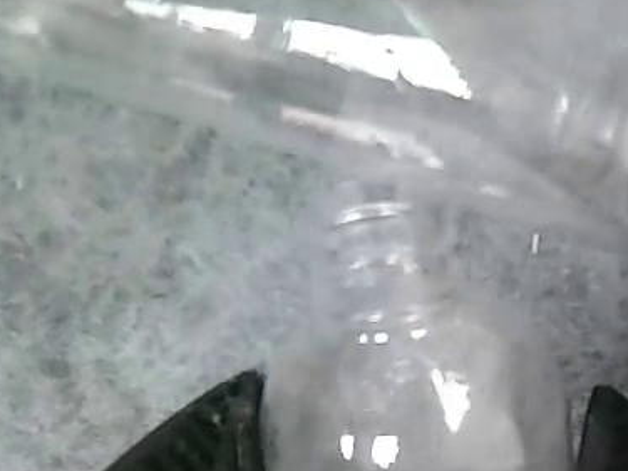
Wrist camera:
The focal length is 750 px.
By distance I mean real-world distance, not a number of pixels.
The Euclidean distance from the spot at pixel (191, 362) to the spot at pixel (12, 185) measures 38 millimetres.
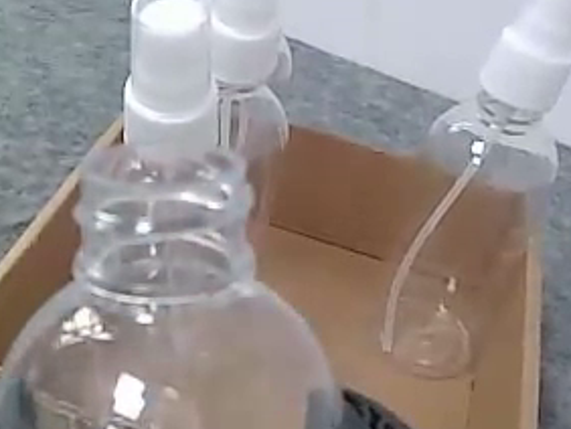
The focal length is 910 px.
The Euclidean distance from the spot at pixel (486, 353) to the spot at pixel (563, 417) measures 42 millimetres.
